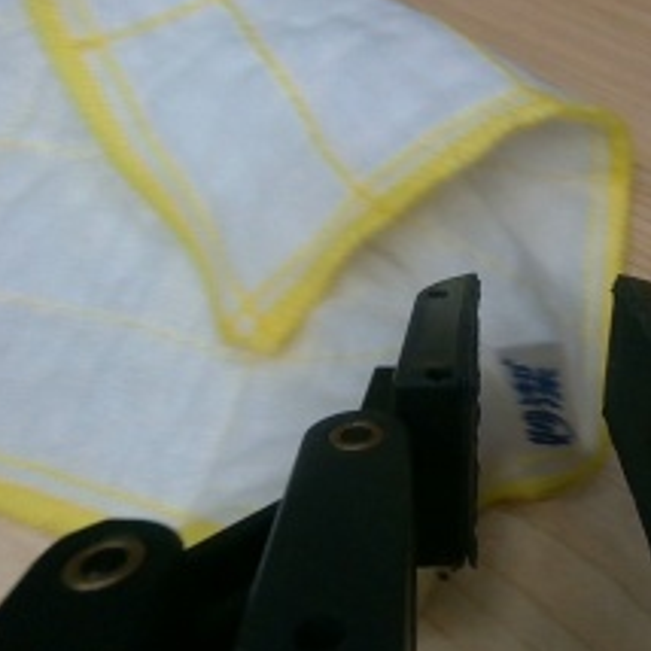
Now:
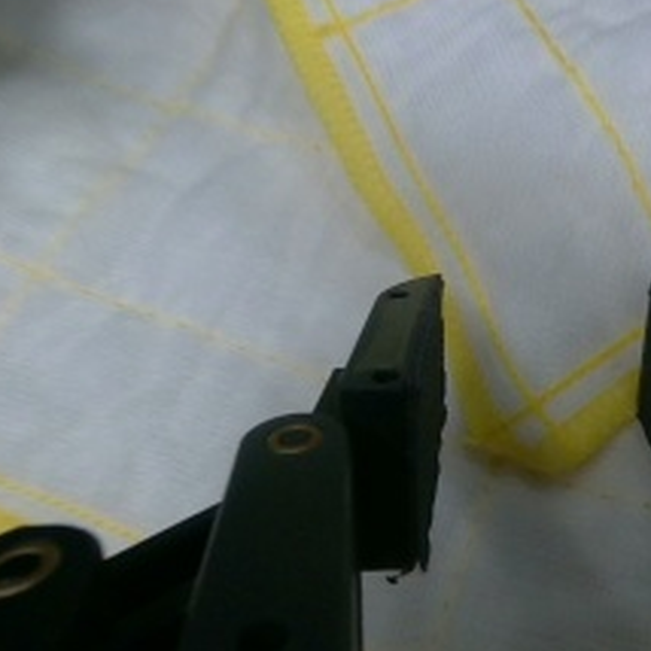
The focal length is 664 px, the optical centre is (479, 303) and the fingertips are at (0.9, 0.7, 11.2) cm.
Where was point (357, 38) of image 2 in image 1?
[113, 50]
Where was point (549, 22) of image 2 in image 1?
[259, 30]
